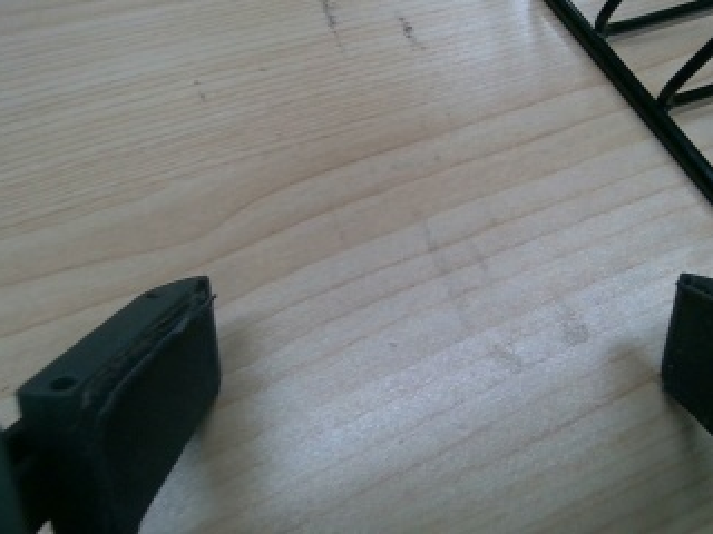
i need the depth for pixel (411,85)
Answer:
I'd say 13.9 cm.
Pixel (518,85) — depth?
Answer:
Pixel (518,85) sits about 13.7 cm away.
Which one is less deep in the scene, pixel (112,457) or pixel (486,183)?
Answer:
Pretty sure it's pixel (112,457).
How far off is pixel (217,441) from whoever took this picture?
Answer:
Roughly 10.2 cm from the viewpoint.
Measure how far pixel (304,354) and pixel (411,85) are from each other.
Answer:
roughly 8.3 cm
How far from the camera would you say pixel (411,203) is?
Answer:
About 12.3 cm.
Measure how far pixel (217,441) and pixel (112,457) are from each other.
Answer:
I get 4.1 cm.
